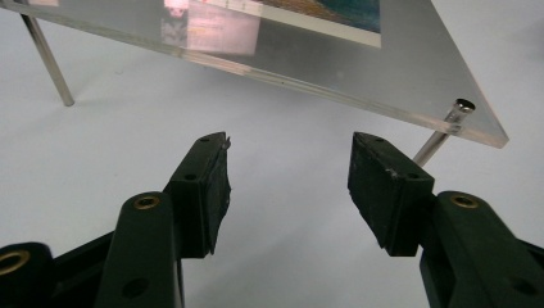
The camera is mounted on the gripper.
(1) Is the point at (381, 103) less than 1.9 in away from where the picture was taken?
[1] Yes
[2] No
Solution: [2] No
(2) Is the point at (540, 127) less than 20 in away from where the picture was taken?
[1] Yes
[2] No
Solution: [1] Yes
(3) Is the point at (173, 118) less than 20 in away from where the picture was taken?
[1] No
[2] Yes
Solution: [2] Yes
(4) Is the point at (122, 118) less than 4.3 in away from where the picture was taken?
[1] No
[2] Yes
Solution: [1] No
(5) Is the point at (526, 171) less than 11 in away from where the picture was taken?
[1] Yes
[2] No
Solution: [1] Yes
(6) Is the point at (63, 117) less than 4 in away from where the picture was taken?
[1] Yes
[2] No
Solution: [2] No
